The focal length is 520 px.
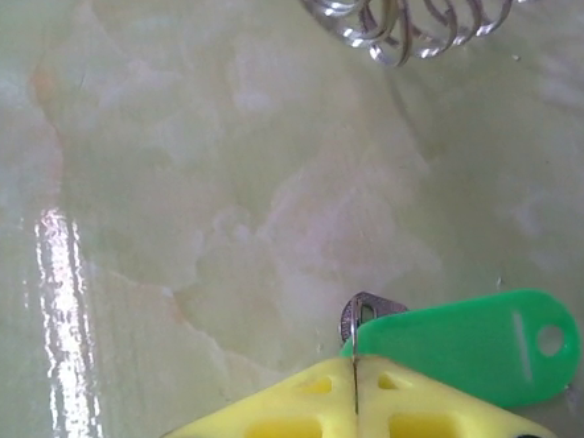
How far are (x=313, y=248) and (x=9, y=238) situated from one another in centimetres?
6.3

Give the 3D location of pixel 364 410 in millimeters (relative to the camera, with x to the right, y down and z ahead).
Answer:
(10, 27, 73)

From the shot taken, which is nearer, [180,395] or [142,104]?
[180,395]

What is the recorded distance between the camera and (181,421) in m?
0.10

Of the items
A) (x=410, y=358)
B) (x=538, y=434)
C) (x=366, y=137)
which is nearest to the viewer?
(x=538, y=434)

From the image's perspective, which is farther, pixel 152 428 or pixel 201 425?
pixel 152 428

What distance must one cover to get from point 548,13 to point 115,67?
0.399ft

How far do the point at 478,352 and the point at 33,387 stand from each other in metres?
0.09

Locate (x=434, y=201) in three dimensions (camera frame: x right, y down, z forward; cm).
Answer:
(3.3, -0.4, 11.8)

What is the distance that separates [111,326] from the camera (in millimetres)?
107

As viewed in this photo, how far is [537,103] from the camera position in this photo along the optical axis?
129 mm

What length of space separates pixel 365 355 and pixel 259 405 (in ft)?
0.07

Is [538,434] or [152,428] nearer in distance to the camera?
[538,434]

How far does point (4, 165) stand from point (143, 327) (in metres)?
0.05

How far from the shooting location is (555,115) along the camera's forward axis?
0.418ft

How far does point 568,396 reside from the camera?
102mm

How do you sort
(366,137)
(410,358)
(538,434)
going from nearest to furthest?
(538,434) → (410,358) → (366,137)

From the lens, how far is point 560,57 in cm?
13.5

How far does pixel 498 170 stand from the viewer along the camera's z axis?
121 millimetres

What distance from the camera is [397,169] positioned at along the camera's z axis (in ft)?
0.40

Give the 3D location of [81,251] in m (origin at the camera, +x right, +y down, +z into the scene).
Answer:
(-0.044, 0.006, 0.113)

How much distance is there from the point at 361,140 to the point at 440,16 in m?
0.05

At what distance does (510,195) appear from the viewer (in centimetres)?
11.9
